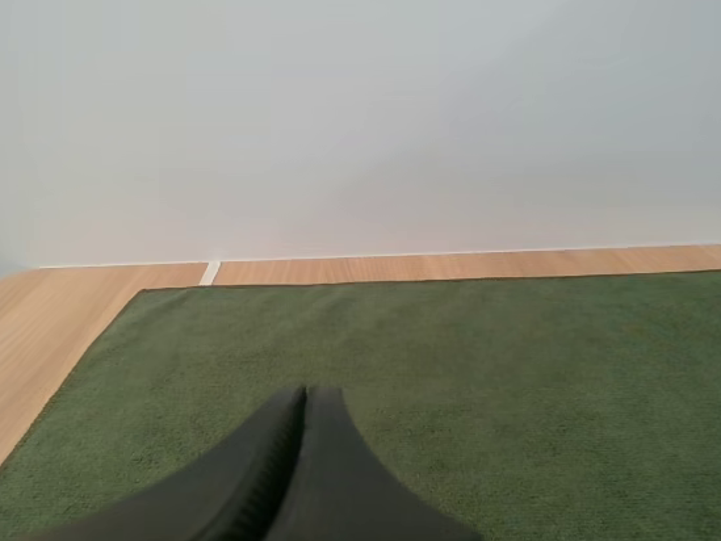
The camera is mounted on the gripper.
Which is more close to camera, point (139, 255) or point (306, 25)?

Point (306, 25)

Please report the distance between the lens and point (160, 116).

43.0 centimetres

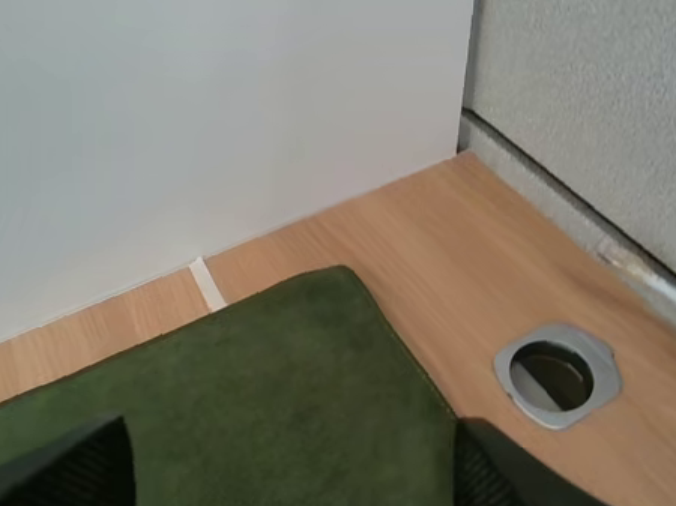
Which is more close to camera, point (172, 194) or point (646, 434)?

Point (646, 434)

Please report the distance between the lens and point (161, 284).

45.8 centimetres

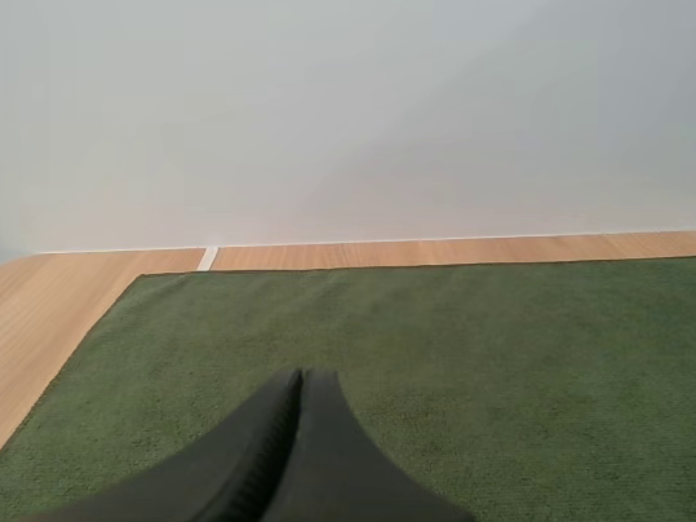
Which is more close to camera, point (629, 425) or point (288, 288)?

Point (629, 425)

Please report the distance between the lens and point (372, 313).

38.7 centimetres

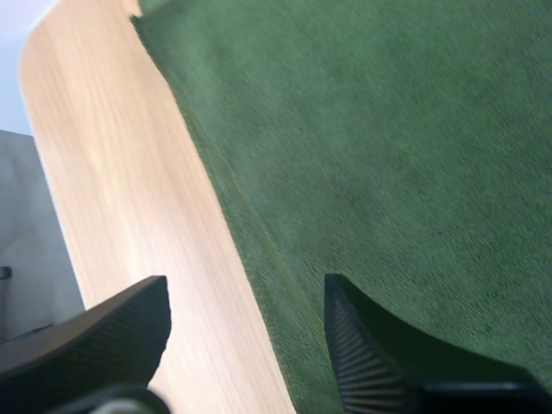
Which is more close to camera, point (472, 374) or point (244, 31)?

Point (472, 374)

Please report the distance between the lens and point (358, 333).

7.6 centimetres

